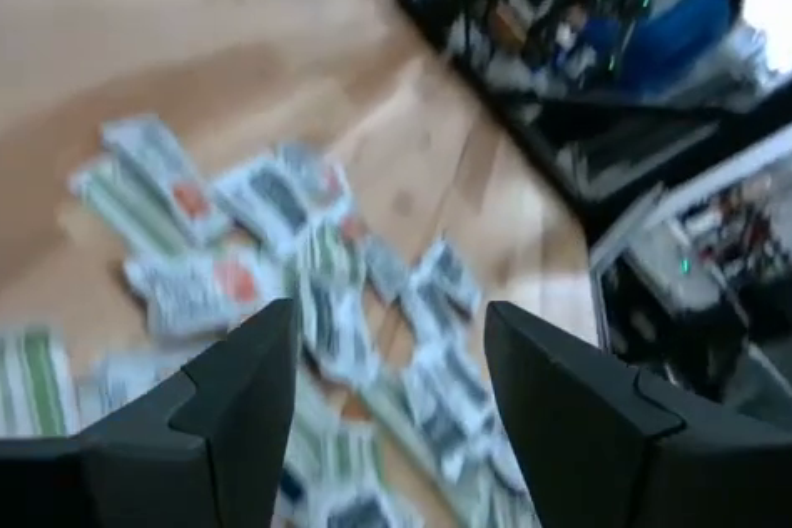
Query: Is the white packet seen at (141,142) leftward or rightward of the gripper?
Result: left
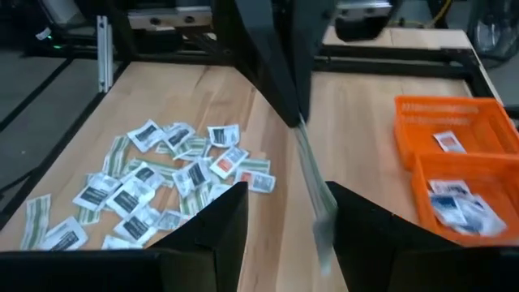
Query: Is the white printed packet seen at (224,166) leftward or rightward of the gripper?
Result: left
